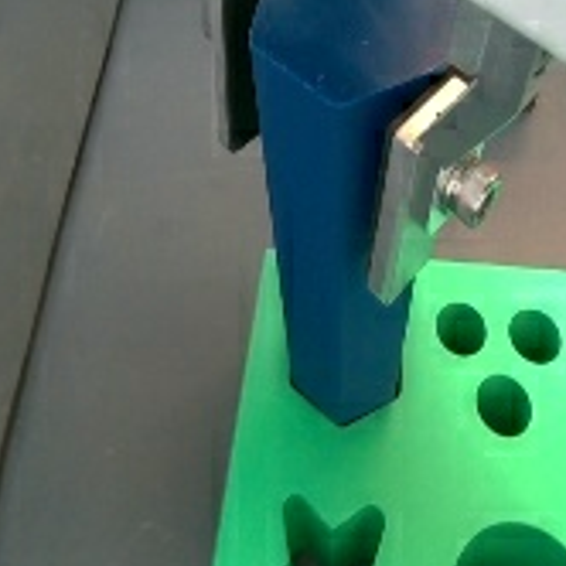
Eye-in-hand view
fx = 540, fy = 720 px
Depth-wise, which is further back, pixel (93, 103) or pixel (274, 390)?
Answer: Pixel (93, 103), by depth.
Tell me: pixel (349, 335) or pixel (257, 271), which is nearer the camera?
Answer: Looks like pixel (349, 335).
0.2 metres — is pixel (28, 213) closer than that to the camera? Write 1 for yes and 0 for no.
Answer: 0
Quick one: depth of pixel (386, 56) in metres?
Answer: About 0.119 metres.
Could you estimate how far pixel (49, 86) is from the camera in metres?
Answer: It's roughly 0.385 metres from the lens.
